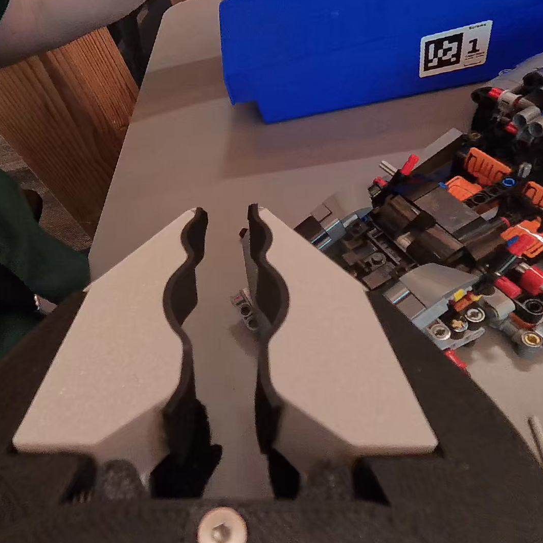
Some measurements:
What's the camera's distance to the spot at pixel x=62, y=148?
approx. 60.3 centimetres

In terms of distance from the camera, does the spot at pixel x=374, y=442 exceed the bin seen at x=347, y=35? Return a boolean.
false

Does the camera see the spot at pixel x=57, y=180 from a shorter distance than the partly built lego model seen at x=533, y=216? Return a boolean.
false

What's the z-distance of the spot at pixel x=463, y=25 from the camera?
approx. 26.1 centimetres

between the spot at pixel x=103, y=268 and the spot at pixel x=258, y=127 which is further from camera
the spot at pixel x=258, y=127

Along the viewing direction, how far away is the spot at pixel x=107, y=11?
approx. 32.9 centimetres

